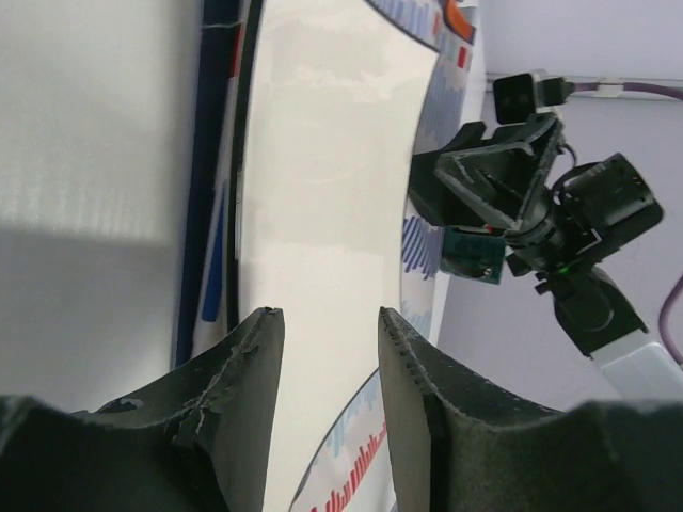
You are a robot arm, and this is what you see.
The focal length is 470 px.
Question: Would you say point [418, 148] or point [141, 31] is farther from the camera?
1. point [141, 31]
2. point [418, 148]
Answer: 2

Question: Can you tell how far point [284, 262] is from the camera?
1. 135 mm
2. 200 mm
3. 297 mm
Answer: 2

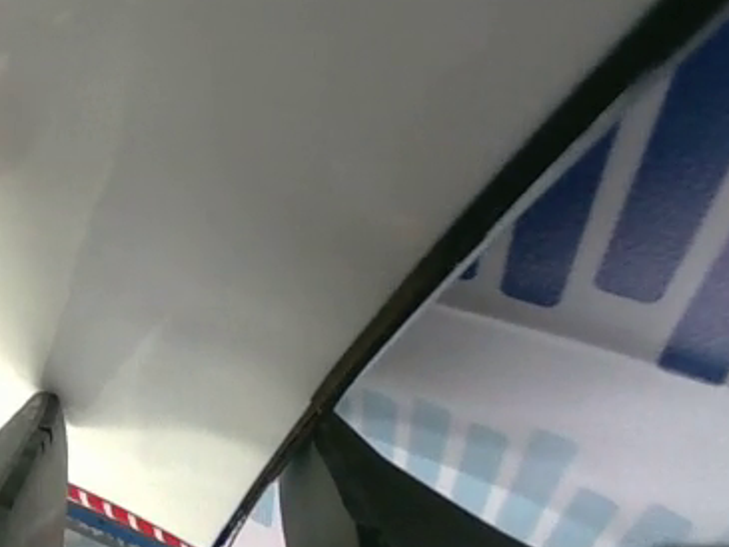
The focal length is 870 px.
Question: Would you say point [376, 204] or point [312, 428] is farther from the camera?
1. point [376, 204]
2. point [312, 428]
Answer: 2

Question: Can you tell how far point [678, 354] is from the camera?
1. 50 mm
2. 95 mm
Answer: 2

